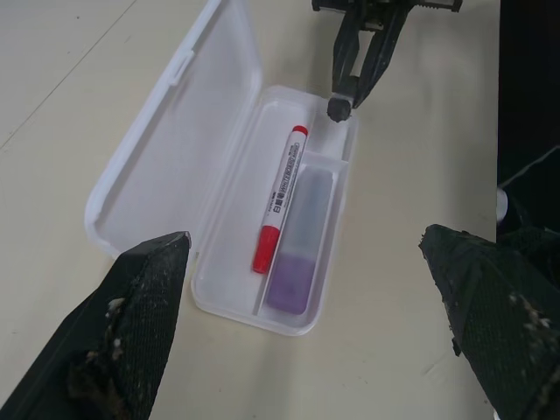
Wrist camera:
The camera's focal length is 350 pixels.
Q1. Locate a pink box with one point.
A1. There isn't a pink box in this view.

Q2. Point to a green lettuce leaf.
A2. I can't spot any green lettuce leaf.

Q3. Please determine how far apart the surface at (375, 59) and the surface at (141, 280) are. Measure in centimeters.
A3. Going straight from the surface at (375, 59) to the surface at (141, 280) covers 22.8 centimetres.

